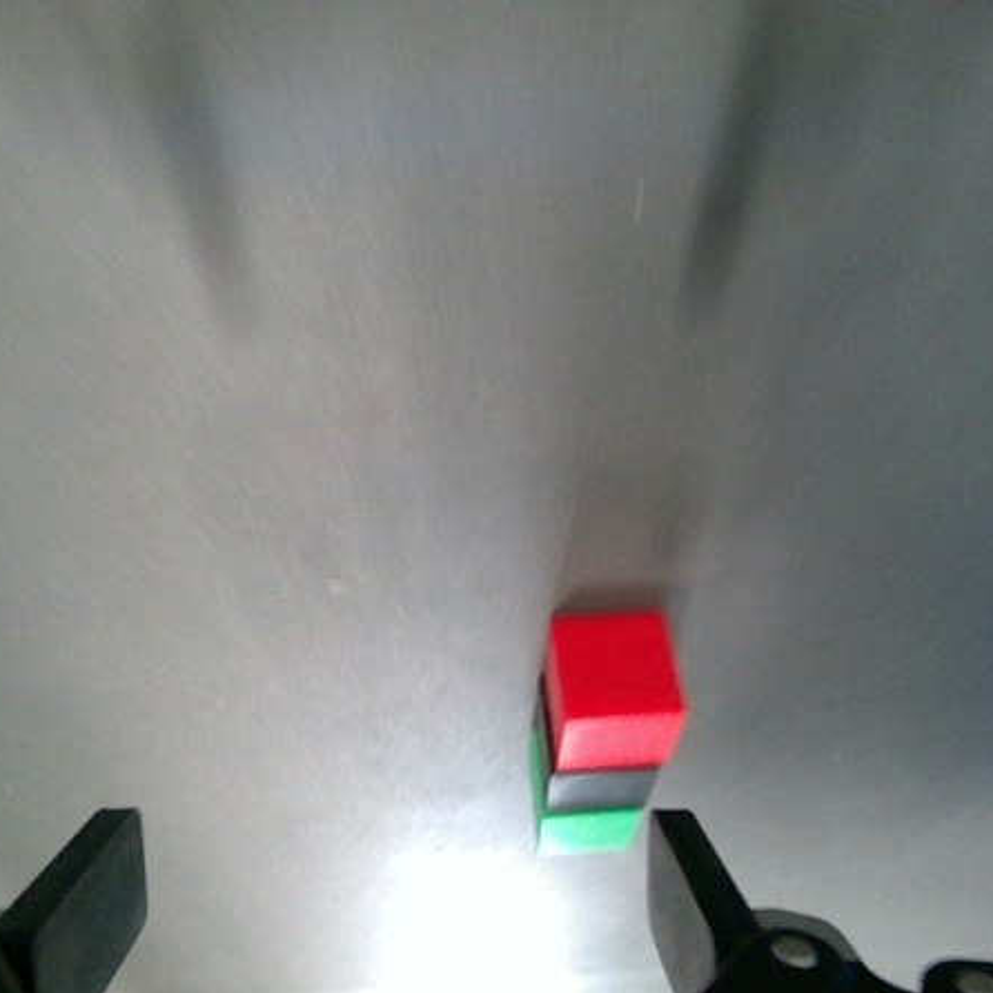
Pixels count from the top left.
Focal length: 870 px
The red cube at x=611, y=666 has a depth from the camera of 10 in.
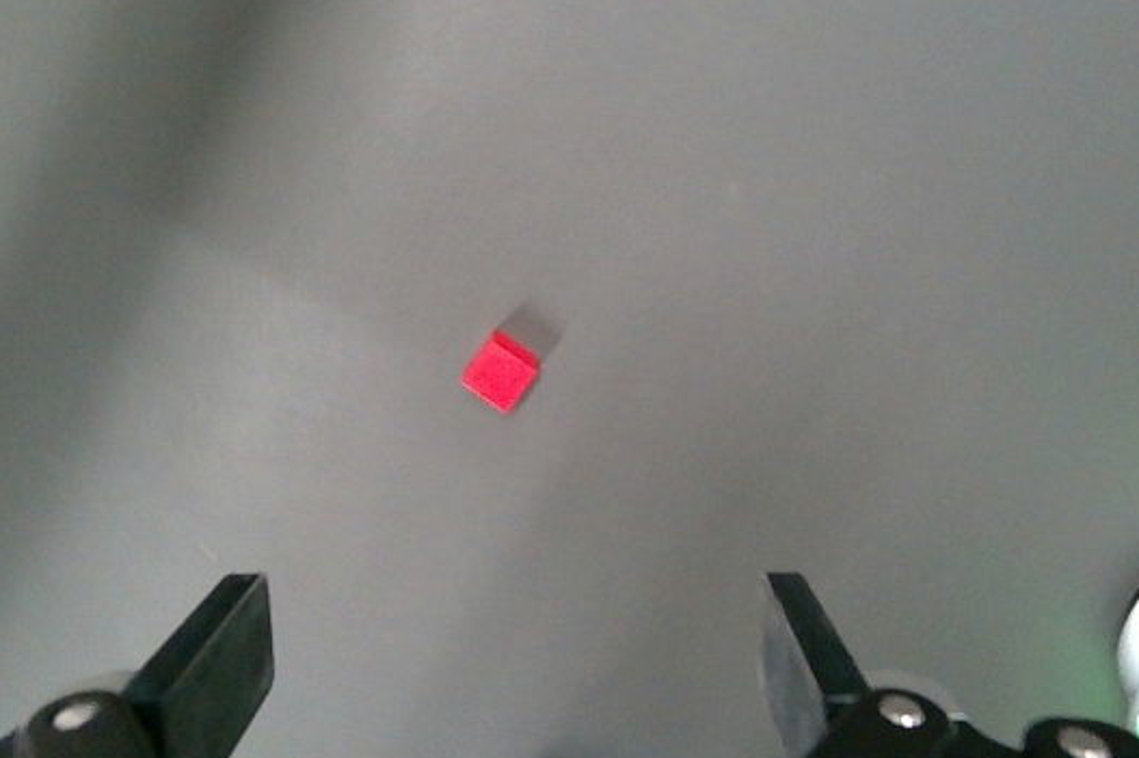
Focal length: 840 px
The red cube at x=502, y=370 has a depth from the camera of 22 in.
